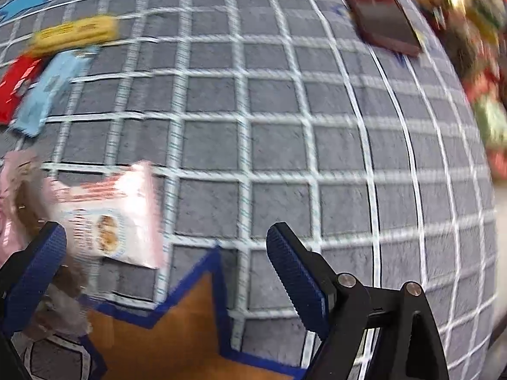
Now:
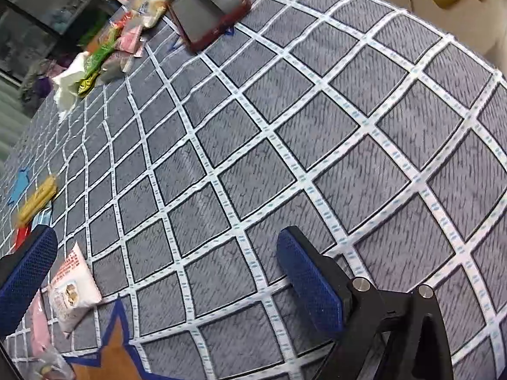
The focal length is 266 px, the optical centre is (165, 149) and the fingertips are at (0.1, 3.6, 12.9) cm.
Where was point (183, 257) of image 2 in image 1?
[323, 240]
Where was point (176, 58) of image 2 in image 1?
[344, 27]
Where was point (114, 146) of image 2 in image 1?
[244, 49]
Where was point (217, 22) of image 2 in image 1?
[398, 40]
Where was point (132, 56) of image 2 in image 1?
out of view
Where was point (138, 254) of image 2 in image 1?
[268, 207]
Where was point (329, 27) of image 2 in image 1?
[461, 137]
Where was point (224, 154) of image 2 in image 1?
[384, 167]
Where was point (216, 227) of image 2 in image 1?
[361, 227]
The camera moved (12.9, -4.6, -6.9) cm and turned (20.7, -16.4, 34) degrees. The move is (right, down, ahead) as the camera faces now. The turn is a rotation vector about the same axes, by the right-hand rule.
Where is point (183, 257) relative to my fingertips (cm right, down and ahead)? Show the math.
Same point in image 1: (323, 240)
Lens distortion: too large to triangulate
Estimated depth ~ 14.4 cm
Right of the camera ~ 1.1 cm
Down from the camera ~ 6.2 cm
Offset = (right, down, depth) - fingertips = (1.1, 6.2, 14.4) - (0.1, 3.6, 12.9) = (1.0, 2.6, 1.5) cm
Between the fingers? no
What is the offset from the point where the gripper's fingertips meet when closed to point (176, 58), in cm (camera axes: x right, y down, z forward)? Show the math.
Same point in image 1: (344, 27)
Lens distortion: too large to triangulate
Estimated depth ~ 25.3 cm
Right of the camera ~ 1.1 cm
Down from the camera ~ -9.1 cm
Offset = (right, down, depth) - fingertips = (1.1, -9.1, 25.3) - (0.1, 3.6, 12.9) = (1.0, -12.7, 12.4) cm
Between the fingers? no
